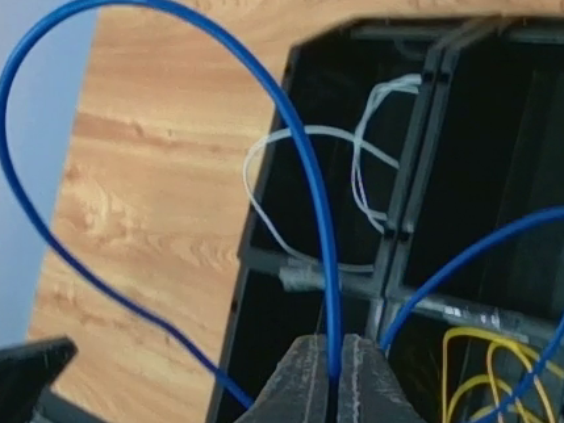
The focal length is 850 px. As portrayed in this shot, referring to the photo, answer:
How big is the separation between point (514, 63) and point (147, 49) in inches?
16.02

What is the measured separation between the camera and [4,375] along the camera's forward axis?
0.419 metres

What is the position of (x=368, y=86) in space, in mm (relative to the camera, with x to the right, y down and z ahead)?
(61, -86, 589)

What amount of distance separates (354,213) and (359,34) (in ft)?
0.391

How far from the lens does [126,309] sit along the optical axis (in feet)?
2.432

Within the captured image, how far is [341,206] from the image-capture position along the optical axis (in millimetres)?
590

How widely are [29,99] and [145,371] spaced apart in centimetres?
32.0

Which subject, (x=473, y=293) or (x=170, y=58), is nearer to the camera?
(x=473, y=293)

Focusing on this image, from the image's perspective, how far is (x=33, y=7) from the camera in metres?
0.875

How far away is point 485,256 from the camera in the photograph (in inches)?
19.73

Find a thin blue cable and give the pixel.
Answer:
[104, 0]

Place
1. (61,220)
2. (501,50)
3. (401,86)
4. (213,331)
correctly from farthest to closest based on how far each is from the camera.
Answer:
(61,220), (213,331), (401,86), (501,50)

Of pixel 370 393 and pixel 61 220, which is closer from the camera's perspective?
pixel 370 393

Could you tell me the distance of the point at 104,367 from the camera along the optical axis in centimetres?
76.4

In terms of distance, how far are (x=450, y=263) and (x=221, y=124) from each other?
293 mm

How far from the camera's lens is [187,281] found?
27.73 inches

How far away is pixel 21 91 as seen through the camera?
0.864 meters

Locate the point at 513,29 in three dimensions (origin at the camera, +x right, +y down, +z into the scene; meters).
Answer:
(0.132, -0.103, 0.477)
